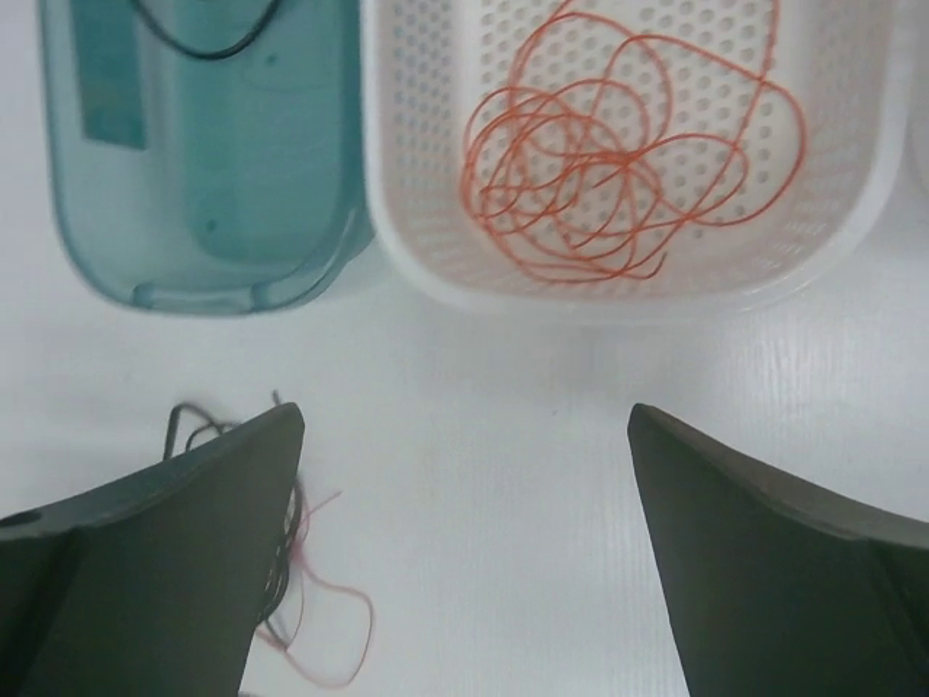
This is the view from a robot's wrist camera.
In a selfie-style mirrored version of this photo, is the teal translucent plastic tray at 208,185 on the right side?
Options: yes | no
-> yes
If you pull the teal translucent plastic tray at 208,185 toward the centre of the photo, on which side of it are you, right or left?
Options: left | right
-> right
